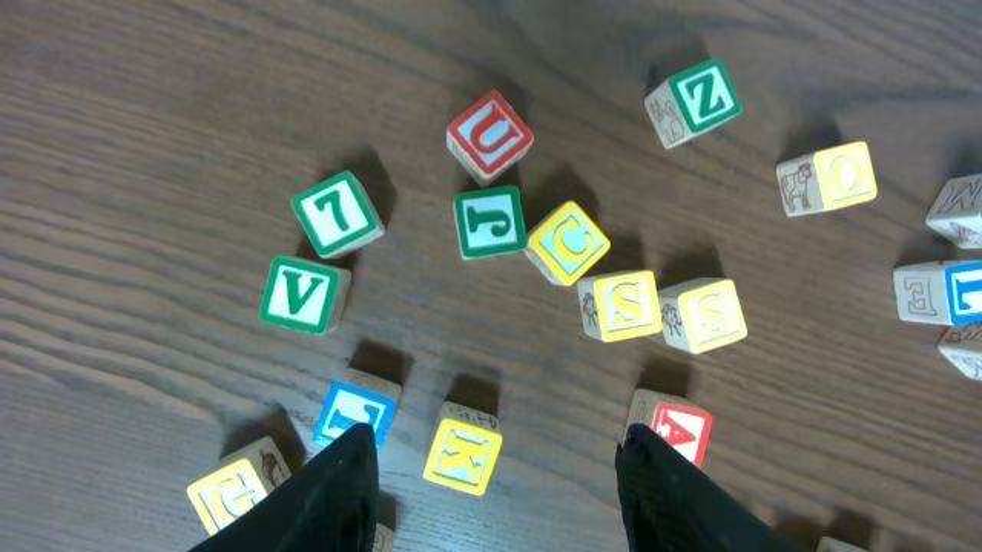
Straight-line range from the fingertips to the red-faced cube at pixel <488, 137>: 166 mm.
Seen from the wrist camera, the green cube at pixel <488, 216> is offset from the fingertips by 2 mm left.
Measured at the fingertips, my distance to the yellow cube at pixel <619, 296> is 156 mm.
